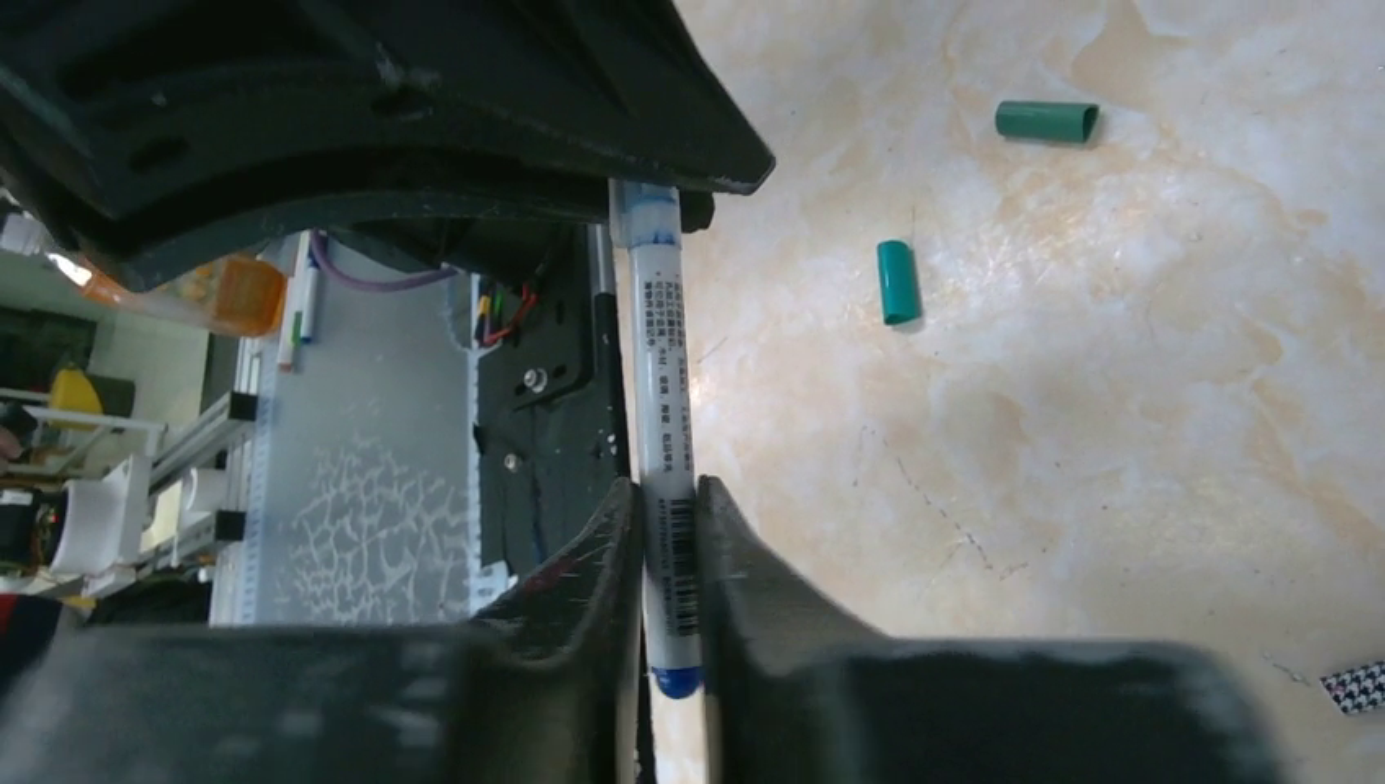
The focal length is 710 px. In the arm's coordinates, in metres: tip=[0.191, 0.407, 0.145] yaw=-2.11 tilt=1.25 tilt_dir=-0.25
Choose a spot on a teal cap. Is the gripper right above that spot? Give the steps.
Teal cap: at (902, 306)
Where the gripper would land: (920, 535)
Error right in the picture ≈ 0.004 m
Error up in the picture ≈ 0.081 m
Picture right, in the arm's axes = (cos(yaw), sin(yaw)) = (cos(-2.11), sin(-2.11)) = (-0.513, -0.858)
Picture up, in the arm's axes = (-sin(yaw), cos(yaw)) = (0.858, -0.513)
Move = error right * picture right + error up * picture up = 0.004 * (-0.513, -0.858) + 0.081 * (0.858, -0.513) = (0.067, -0.045) m
Target = tip + move = (0.191, 0.407) + (0.067, -0.045) = (0.258, 0.362) m
Length of the move = sqrt(0.067^2 + (-0.045)^2) = 0.081 m
Lined up (within 0.02 m)? 0.081 >= 0.02, so no
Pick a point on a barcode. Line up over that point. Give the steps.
Barcode: at (680, 507)
Where the gripper would land: (920, 535)
Error right in the picture ≈ 0.006 m (measured parallel to the ground, though from here the point appears left of the landing spot)
Error up in the picture ≈ -0.004 m
Picture right, in the arm's axes = (cos(yaw), sin(yaw)) = (cos(-2.11), sin(-2.11)) = (-0.513, -0.858)
Picture up, in the arm's axes = (-sin(yaw), cos(yaw)) = (0.858, -0.513)
Move = error right * picture right + error up * picture up = 0.006 * (-0.513, -0.858) + (-0.004) * (0.858, -0.513) = (-0.007, -0.003) m
Target = tip + move = (0.191, 0.407) + (-0.007, -0.003) = (0.184, 0.404) m
Length of the move = sqrt((-0.007)^2 + (-0.003)^2) = 0.008 m
Lined up before moving (within 0.02 m)? 0.008 < 0.02, so yes
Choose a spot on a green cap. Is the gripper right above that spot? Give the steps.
Green cap: at (1041, 121)
Where the gripper would land: (920, 535)
Error right in the picture ≈ 0.060 m
Error up in the picture ≈ 0.134 m
Picture right, in the arm's axes = (cos(yaw), sin(yaw)) = (cos(-2.11), sin(-2.11)) = (-0.513, -0.858)
Picture up, in the arm's axes = (-sin(yaw), cos(yaw)) = (0.858, -0.513)
Move = error right * picture right + error up * picture up = 0.060 * (-0.513, -0.858) + 0.134 * (0.858, -0.513) = (0.084, -0.120) m
Target = tip + move = (0.191, 0.407) + (0.084, -0.120) = (0.275, 0.287) m
Length of the move = sqrt(0.084^2 + (-0.120)^2) = 0.146 m
Lined up (within 0.02 m)? 0.146 >= 0.02, so no
